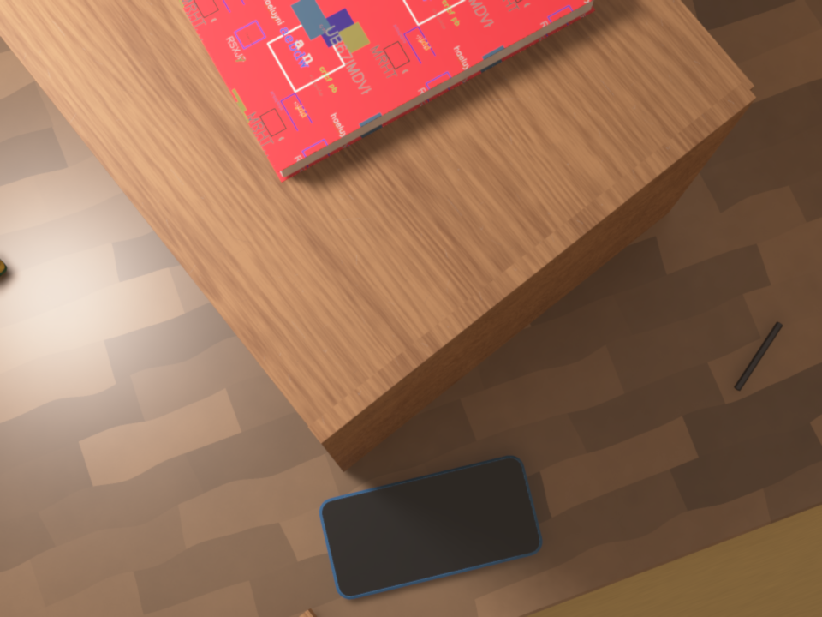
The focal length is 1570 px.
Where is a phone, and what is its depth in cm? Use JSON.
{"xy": [430, 527], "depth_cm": 107.9}
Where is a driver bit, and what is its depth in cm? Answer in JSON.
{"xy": [758, 356], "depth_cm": 110.1}
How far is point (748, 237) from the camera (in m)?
1.119
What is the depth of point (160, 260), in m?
1.116
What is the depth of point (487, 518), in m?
1.080
